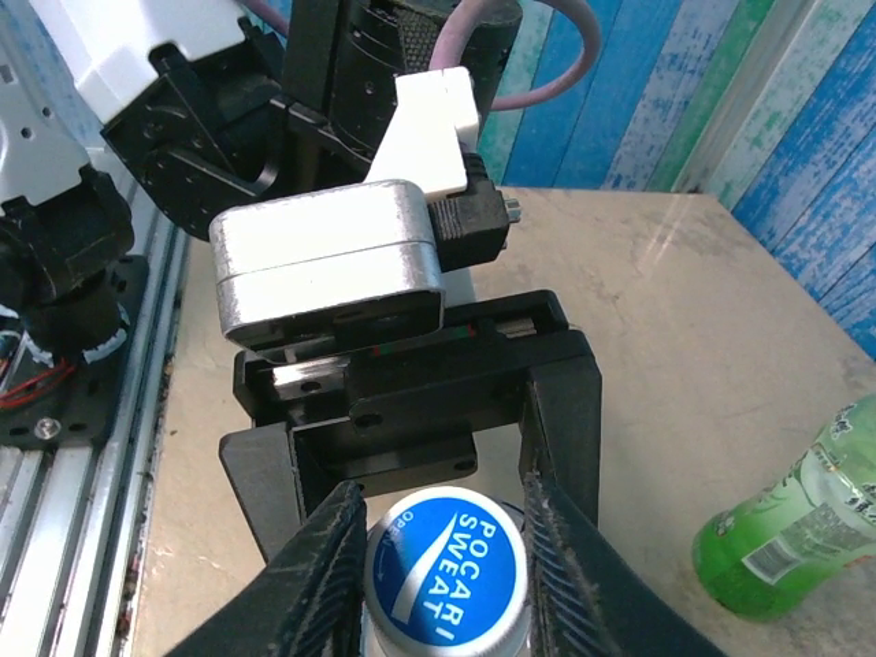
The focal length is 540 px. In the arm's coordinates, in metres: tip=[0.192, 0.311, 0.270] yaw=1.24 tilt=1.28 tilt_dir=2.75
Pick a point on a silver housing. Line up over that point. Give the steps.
Silver housing: pixel (329, 260)
Going straight down, the gripper lands at: (445, 509)
Offset right in the picture ≈ -0.027 m
Offset up in the picture ≈ 0.031 m
Picture right, in the arm's axes = (cos(yaw), sin(yaw)) = (cos(1.24), sin(1.24)) = (0.325, 0.946)
Picture up, in the arm's axes = (-sin(yaw), cos(yaw)) = (-0.946, 0.325)
Move = offset right * picture right + offset up * picture up = -0.027 * (0.325, 0.946) + 0.031 * (-0.946, 0.325) = (-0.038, -0.015) m
New position = tip + move = (0.192, 0.311) + (-0.038, -0.015) = (0.154, 0.296) m
Length of the move = sqrt((-0.038)^2 + (-0.015)^2) = 0.041 m
Lined up already (within 0.02 m)? 0.041 >= 0.02, so no
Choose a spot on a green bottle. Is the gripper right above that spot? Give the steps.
Green bottle: pixel (794, 527)
Going straight down, the gripper lands at: (445, 509)
Offset right in the picture ≈ 0.234 m
Offset up in the picture ≈ 0.090 m, ignoring height (the point only appears below the landing spot because of the viewpoint)
Picture right, in the arm's axes = (cos(yaw), sin(yaw)) = (cos(1.24), sin(1.24)) = (0.325, 0.946)
Picture up, in the arm's axes = (-sin(yaw), cos(yaw)) = (-0.946, 0.325)
Move = offset right * picture right + offset up * picture up = 0.234 * (0.325, 0.946) + 0.090 * (-0.946, 0.325) = (-0.009, 0.251) m
New position = tip + move = (0.192, 0.311) + (-0.009, 0.251) = (0.183, 0.562) m
Length of the move = sqrt((-0.009)^2 + 0.251^2) = 0.251 m
Lined up (within 0.02 m)? 0.251 >= 0.02, so no
